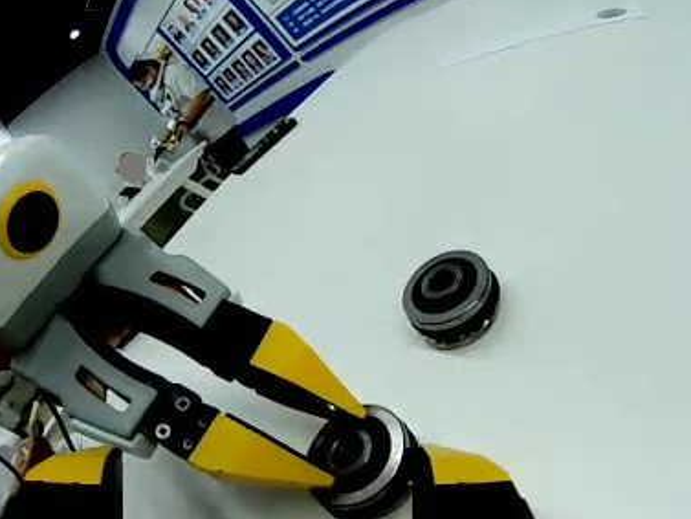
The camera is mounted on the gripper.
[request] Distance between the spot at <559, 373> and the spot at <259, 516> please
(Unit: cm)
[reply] 13.6
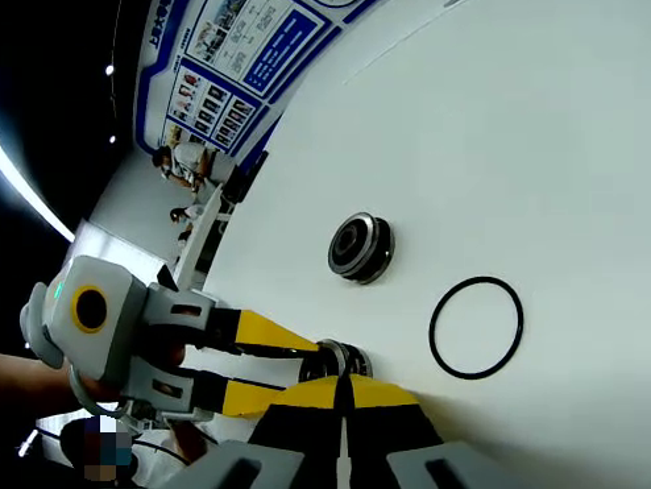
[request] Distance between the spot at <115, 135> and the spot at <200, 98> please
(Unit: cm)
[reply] 177.9
